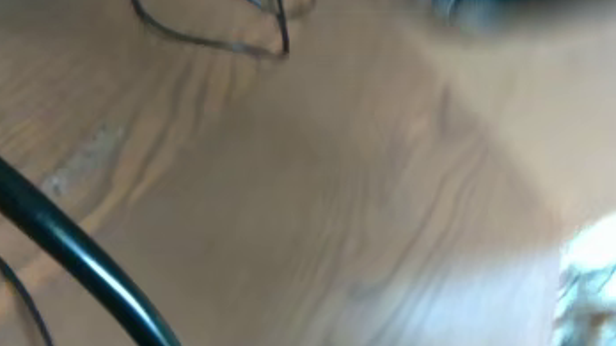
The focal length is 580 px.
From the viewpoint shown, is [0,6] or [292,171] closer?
[0,6]

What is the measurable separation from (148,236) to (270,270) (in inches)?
4.27

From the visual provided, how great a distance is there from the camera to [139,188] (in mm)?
399

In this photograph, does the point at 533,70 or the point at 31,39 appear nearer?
the point at 31,39

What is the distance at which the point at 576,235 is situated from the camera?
0.88 metres

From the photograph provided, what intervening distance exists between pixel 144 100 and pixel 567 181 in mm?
623

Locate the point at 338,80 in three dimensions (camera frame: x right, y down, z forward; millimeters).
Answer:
(29, -98, 637)

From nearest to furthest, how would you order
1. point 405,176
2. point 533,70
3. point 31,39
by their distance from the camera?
point 31,39, point 405,176, point 533,70

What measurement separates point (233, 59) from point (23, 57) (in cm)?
20.1

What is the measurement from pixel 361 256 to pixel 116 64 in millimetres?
271

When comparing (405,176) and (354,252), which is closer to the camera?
(354,252)

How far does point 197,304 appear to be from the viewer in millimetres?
390

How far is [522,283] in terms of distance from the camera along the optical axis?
0.71 m

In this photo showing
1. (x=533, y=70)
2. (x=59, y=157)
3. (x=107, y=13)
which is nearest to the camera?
(x=59, y=157)

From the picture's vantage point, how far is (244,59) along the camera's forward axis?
1.792ft

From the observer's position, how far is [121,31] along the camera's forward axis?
455 millimetres

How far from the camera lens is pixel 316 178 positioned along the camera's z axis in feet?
1.77

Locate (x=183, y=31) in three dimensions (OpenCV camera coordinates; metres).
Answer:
(-0.111, -0.125, 0.506)

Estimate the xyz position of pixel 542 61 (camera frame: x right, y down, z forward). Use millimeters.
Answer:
(279, -135, 766)

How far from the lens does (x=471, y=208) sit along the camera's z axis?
2.321ft

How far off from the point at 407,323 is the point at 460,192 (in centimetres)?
22.2

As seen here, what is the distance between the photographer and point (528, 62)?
2.533 ft

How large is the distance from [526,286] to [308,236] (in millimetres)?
340
